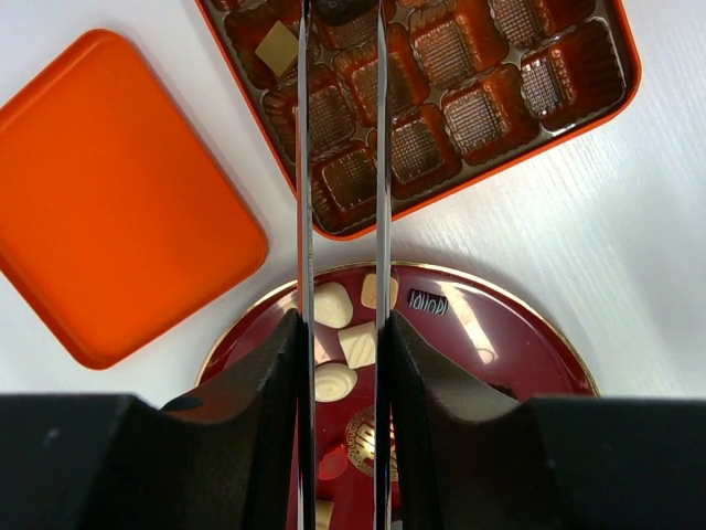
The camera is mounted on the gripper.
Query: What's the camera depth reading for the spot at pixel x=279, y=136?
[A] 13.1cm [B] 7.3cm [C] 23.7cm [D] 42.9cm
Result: [C]
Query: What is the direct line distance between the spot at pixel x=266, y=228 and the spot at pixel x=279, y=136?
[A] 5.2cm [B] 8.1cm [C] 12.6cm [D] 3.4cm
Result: [B]
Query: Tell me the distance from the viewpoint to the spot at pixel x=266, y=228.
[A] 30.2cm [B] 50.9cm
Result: [A]
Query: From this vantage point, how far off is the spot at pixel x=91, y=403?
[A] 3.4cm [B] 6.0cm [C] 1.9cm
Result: [A]
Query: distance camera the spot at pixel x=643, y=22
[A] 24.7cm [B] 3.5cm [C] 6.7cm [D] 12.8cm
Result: [A]
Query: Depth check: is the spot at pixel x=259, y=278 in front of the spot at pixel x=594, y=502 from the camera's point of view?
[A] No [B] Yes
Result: [A]
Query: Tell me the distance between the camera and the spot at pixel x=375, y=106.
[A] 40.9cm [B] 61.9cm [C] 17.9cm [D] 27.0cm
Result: [D]
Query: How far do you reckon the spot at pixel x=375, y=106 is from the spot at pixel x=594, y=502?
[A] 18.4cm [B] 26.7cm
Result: [B]
